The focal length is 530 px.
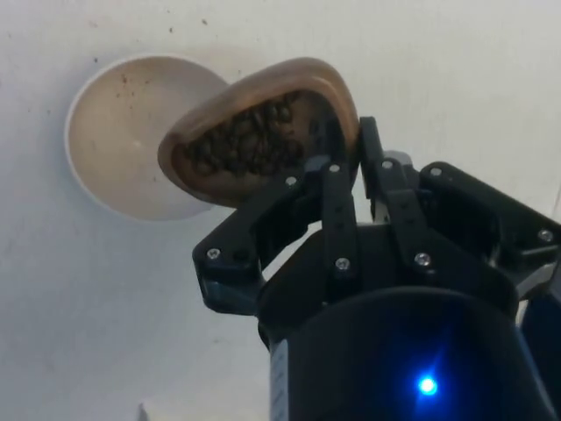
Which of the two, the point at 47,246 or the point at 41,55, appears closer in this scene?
the point at 41,55

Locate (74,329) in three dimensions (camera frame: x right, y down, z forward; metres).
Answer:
(-0.184, 0.097, 0.474)

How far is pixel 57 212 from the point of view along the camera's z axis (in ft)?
1.357

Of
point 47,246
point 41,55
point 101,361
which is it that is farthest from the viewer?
point 101,361

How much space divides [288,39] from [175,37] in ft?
0.260

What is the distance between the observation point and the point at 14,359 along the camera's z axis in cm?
47.7

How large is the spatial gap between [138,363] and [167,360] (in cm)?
2.8

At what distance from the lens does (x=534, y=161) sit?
493mm

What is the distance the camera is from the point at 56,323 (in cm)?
46.7

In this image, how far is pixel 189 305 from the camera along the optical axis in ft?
1.606

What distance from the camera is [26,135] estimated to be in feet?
1.242

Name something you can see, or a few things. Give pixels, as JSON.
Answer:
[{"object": "cup", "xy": [263, 132]}]

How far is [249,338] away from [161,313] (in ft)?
0.306

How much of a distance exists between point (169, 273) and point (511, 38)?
0.339 m

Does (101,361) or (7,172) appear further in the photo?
(101,361)

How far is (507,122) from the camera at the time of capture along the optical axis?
1.518ft

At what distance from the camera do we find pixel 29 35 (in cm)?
34.6

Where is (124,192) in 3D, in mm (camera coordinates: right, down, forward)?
(-111, -19, 376)
